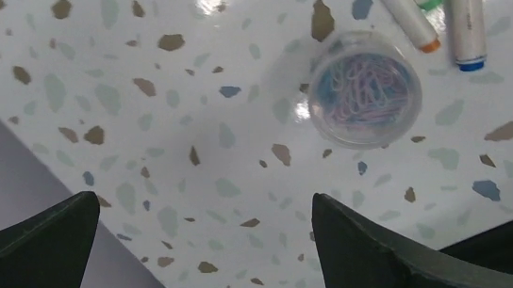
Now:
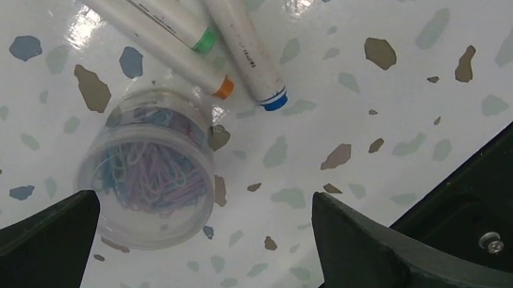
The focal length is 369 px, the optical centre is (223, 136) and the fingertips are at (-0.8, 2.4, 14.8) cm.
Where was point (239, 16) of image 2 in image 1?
out of view
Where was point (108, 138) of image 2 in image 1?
[339, 55]
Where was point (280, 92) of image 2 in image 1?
[481, 57]
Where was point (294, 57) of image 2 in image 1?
[500, 33]
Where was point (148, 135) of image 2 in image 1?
[377, 56]
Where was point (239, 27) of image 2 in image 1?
out of view
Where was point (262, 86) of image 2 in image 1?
[469, 47]
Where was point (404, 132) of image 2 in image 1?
out of view
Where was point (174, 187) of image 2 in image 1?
[374, 108]
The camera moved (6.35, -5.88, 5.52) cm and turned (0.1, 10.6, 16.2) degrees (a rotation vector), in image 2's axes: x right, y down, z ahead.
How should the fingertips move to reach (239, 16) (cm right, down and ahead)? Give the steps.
Same point in image 1: out of view, so can't triangulate
Depth by eye: about 16.4 cm
Right of the camera = (x - centre x) * depth / focal length = (239 - 223) * 16.4 / 369 = 0.7 cm
Down from the camera = (y - centre y) * depth / focal length = (16 - 136) * 16.4 / 369 = -5.3 cm
Offset = (right, down, depth) - fingertips = (0.7, -5.3, 16.4) - (-0.8, 2.4, 14.8) = (1.5, -7.7, 1.6) cm
Would closing now pinch that exact spot? no
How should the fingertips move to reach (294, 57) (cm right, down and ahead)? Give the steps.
Same point in image 1: (500, 33)
Lens distortion: small
Corrected for the turn = (500, 33) rotated by (-0.1, -10.6, -16.2) degrees = (372, -13)
Disparity in x = 372 - 294 = 78 px
Pixels from centre = 372 - 223 = 149 px
Depth = (focal length * move right - pixels from centre * move ahead) / disparity = (369 * 6.35 - 149 * 5.52) / 78 = (2343.15 - 822.48) / 78 = 1520.67 / 78 = 19.5 cm
Right of the camera = (x - centre x) * depth / focal length = (294 - 223) * 19.5 / 369 = 3.8 cm
Down from the camera = (y - centre y) * depth / focal length = (57 - 136) * 19.5 / 369 = -4.2 cm
Offset = (right, down, depth) - fingertips = (3.8, -4.2, 19.5) - (-0.8, 2.4, 14.8) = (4.6, -6.6, 4.7) cm
Would closing now pinch that exact spot? no
